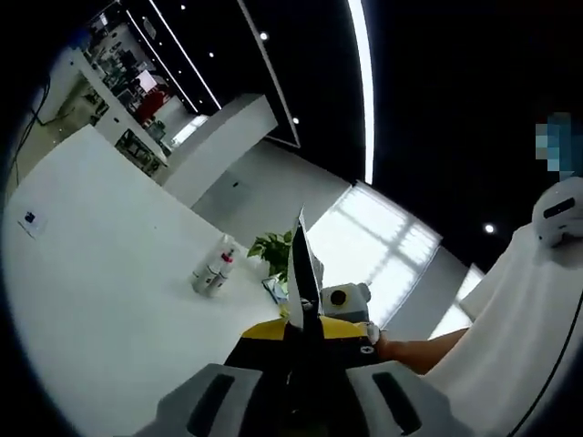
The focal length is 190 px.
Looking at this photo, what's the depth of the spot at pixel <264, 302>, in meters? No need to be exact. The distance from the camera to the spot at pixel <264, 302> is 0.9 m.
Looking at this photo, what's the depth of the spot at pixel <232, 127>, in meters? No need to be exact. The distance from the camera to the spot at pixel <232, 127> is 2.5 m.
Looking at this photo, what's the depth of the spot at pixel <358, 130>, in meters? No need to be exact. The distance from the camera to the spot at pixel <358, 130> is 2.4 m.
